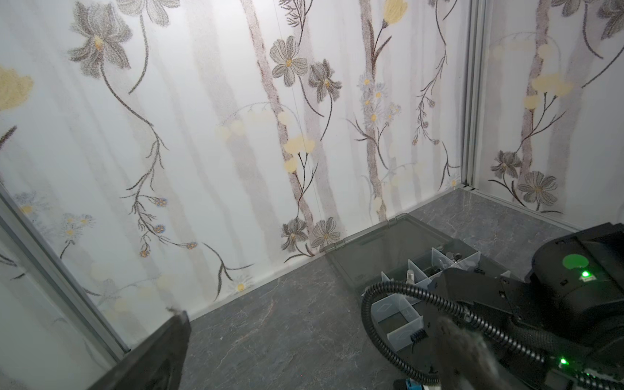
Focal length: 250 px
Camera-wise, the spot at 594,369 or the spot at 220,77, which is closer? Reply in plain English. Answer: Going with the spot at 594,369.
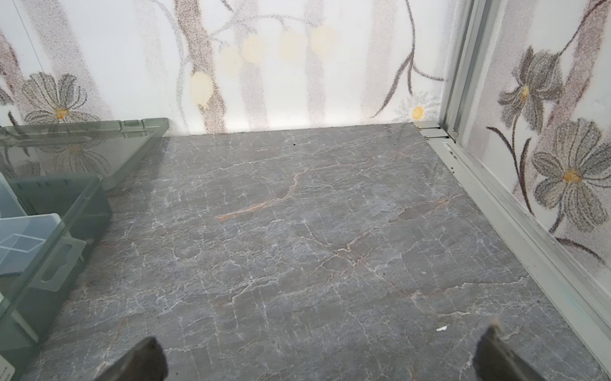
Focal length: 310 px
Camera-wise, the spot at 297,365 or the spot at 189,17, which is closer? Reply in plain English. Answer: Going with the spot at 297,365.
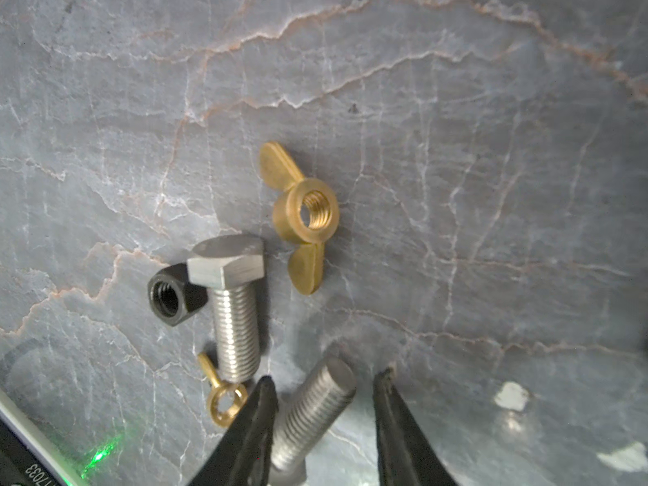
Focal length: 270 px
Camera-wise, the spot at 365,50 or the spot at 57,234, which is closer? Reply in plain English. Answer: Going with the spot at 365,50.
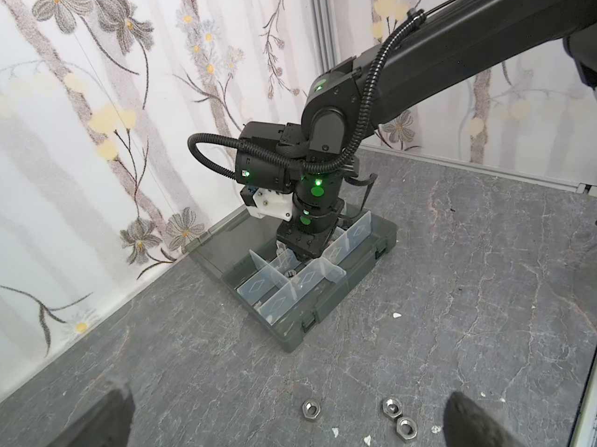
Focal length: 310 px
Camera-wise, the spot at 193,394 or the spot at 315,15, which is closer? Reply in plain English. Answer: Going with the spot at 193,394.
